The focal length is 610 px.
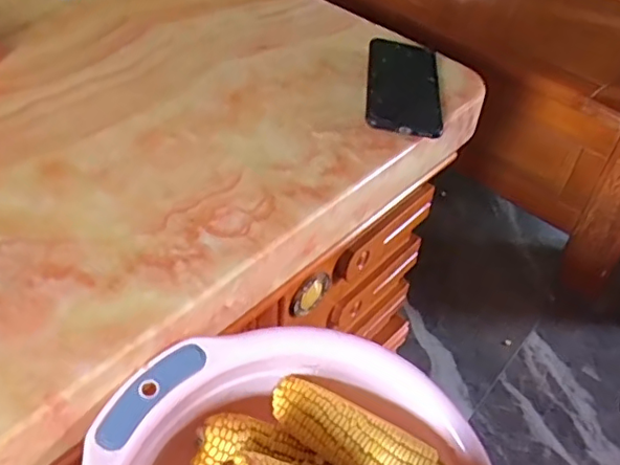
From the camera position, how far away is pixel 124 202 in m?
0.489

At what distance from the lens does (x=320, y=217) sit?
1.623ft

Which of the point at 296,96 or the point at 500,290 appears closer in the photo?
the point at 296,96

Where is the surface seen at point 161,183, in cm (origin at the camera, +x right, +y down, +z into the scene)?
(-12.0, -4.0, 50.9)

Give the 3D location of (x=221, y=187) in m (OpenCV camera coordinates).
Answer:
(-0.072, -0.036, 0.507)

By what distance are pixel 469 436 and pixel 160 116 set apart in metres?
0.381

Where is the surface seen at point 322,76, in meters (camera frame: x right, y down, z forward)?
(0.013, -0.161, 0.639)

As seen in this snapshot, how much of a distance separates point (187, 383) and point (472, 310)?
0.916 meters

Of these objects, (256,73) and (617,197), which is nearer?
(256,73)

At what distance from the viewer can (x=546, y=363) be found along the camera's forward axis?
3.541 ft

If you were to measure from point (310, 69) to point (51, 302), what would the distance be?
0.360 meters

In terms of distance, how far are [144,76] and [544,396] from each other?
0.826 meters

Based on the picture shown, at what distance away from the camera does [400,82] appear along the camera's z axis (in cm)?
60.6

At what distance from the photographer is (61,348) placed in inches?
15.56

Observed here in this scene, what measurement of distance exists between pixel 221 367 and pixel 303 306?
0.238 metres

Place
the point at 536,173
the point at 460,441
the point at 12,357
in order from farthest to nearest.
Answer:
the point at 536,173 → the point at 460,441 → the point at 12,357

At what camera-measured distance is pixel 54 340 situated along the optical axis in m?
0.399

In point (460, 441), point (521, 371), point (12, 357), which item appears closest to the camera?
point (12, 357)

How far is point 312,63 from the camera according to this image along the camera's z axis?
2.158 ft

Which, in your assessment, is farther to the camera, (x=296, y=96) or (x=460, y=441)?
(x=296, y=96)

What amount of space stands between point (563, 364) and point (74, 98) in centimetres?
91.4

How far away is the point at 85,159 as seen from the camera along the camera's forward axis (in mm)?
524

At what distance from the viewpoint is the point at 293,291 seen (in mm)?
597
